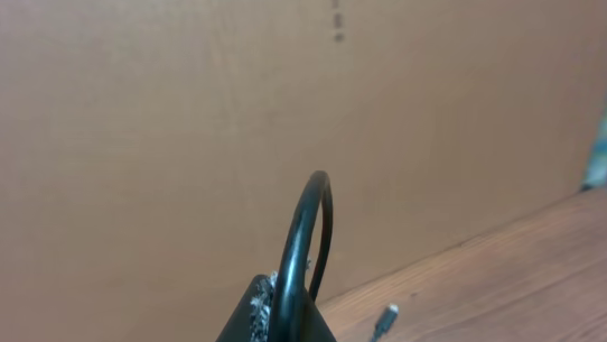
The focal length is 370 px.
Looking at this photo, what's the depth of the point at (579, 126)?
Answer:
Roughly 32.9in
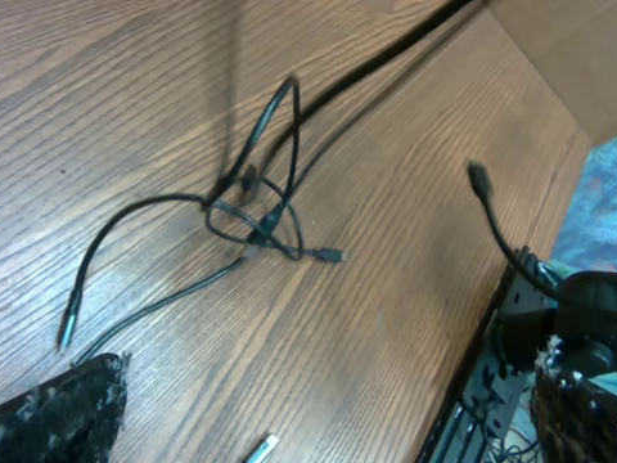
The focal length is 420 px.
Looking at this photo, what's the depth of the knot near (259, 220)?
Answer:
Roughly 15.6in
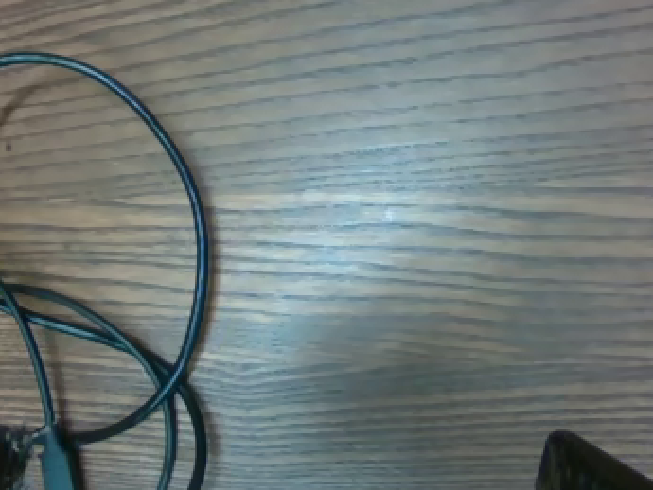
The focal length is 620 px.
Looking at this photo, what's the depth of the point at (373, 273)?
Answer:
Roughly 10.1in
